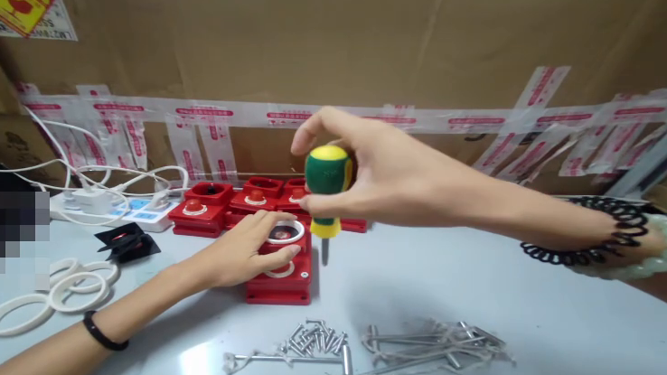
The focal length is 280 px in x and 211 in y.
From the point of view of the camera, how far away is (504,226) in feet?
0.438

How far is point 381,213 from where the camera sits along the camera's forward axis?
14.7 cm

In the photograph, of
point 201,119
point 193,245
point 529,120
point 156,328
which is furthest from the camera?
point 529,120

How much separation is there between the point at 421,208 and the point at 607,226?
0.225ft

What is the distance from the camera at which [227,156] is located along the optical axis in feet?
1.523

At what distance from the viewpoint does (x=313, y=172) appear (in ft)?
0.584

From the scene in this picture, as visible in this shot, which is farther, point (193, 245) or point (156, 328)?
point (193, 245)

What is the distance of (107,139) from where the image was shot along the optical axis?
0.430 metres

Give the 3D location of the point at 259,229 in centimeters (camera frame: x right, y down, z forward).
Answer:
(-8.1, 5.9, 29.3)

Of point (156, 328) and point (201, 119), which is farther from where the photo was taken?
point (201, 119)

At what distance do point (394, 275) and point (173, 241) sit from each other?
30.5cm

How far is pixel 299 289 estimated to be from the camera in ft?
0.944

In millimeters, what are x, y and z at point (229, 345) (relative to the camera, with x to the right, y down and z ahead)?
(-95, 191, 231)

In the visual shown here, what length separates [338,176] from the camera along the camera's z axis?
177 mm

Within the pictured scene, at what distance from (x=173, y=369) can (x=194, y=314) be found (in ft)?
0.210

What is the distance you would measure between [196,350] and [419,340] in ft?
0.677

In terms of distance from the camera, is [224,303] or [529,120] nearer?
[224,303]

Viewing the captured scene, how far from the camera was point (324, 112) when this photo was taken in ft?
0.597

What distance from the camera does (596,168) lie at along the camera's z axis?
1.884ft

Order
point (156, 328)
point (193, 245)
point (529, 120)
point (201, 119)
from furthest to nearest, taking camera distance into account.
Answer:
point (529, 120)
point (201, 119)
point (193, 245)
point (156, 328)

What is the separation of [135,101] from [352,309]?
465 mm

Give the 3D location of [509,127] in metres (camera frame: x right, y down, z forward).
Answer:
(0.255, -0.115, 0.481)

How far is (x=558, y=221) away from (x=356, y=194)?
3.31 inches
